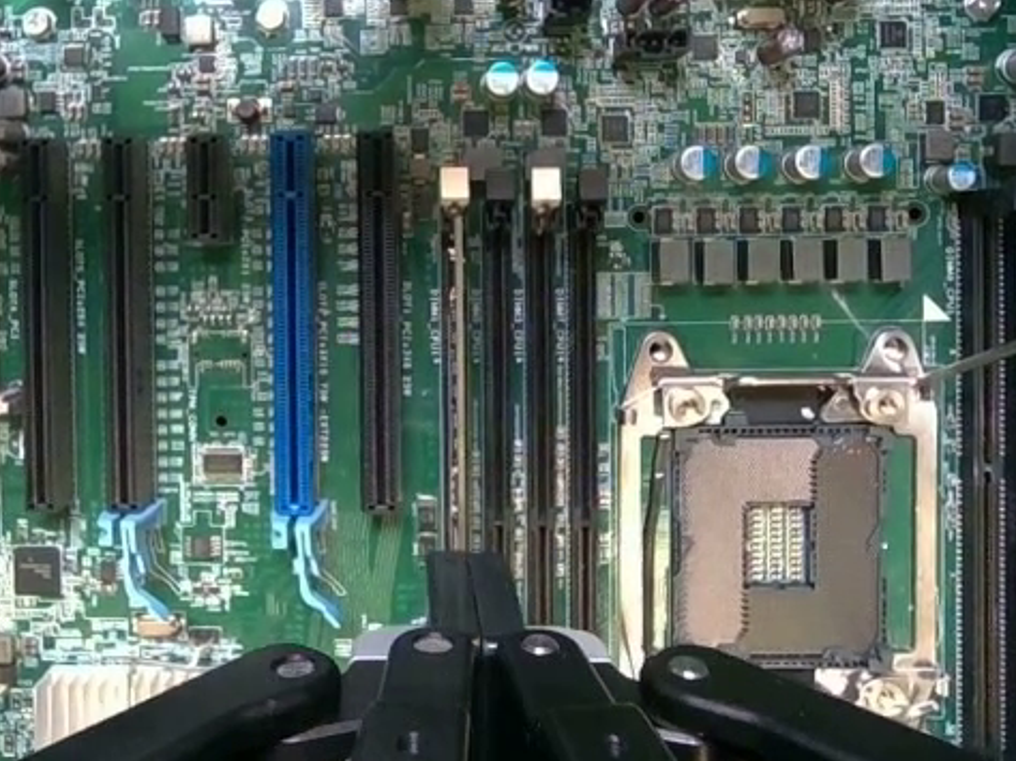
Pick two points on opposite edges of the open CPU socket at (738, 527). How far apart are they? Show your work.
Physical size ≈ 7.6 cm
Endpoints: (620, 530), (935, 524)
Size in pixels = √((935 - 620)² + (530 - 524)²) = 315 px
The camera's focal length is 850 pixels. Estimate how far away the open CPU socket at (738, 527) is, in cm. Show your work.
Depth = focal length × physical size / size in pixels = 850 × 7.6 / 315 = 20.5 cm
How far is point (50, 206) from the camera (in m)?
0.205
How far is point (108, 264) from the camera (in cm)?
20.8
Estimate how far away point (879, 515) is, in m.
0.202
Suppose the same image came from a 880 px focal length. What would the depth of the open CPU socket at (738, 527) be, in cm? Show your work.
Depth = focal length × physical size / size in pixels = 880 × 7.6 / 315 = 21.2 cm
